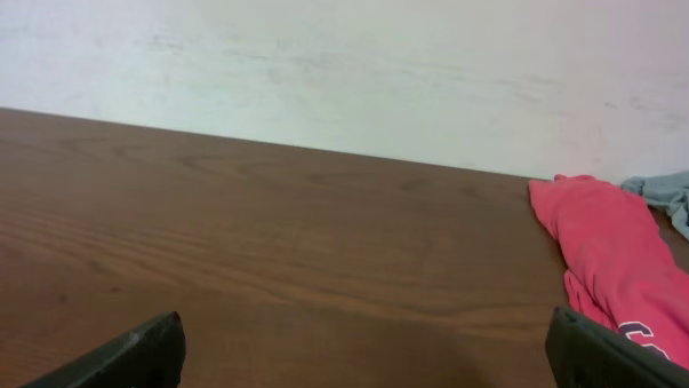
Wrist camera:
Question: Side of the red garment near column 631, row 291 with respect to the end effector: left or right? Answer in a sentence.
Answer: The lateral correction needed for the red garment near column 631, row 291 is to the right.

Question: how far do the fingers have to go forward to get to the red garment near column 631, row 291
I need it in inches. No need to be exact. Answer in a sentence.
Answer: Along the gripper's pointing direction, the red garment near column 631, row 291 lies ahead of the fingertips by 8 in.

